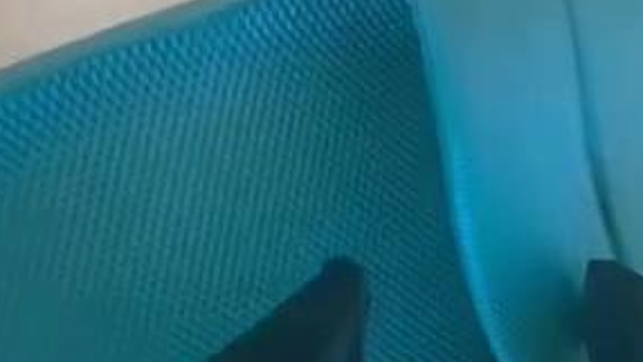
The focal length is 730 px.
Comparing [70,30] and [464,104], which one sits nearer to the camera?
[464,104]

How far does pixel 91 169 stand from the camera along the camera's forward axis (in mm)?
119

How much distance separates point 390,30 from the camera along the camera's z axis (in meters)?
0.121

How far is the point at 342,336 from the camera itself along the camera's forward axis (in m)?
0.080

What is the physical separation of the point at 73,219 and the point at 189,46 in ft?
0.107

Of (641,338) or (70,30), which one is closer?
(641,338)

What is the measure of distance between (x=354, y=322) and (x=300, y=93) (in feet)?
0.160

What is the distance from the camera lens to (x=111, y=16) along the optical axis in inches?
5.43

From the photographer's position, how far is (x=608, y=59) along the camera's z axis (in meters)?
0.114

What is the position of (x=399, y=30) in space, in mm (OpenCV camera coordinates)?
(13, -25, 121)

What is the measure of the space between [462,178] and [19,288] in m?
0.069

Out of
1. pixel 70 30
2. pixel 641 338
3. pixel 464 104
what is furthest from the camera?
pixel 70 30

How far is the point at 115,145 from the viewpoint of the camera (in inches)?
4.71

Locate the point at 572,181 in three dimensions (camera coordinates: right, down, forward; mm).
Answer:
(39, 0, 110)

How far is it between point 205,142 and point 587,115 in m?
0.061

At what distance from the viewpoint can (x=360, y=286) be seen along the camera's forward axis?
93 mm

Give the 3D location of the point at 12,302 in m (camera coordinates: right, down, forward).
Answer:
(-0.046, 0.018, 0.117)

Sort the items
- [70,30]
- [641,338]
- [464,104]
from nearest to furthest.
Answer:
[641,338], [464,104], [70,30]

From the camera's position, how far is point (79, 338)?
0.119 metres

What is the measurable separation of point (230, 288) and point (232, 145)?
0.92 inches

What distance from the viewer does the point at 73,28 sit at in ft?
0.449

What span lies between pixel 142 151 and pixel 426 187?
0.046 metres
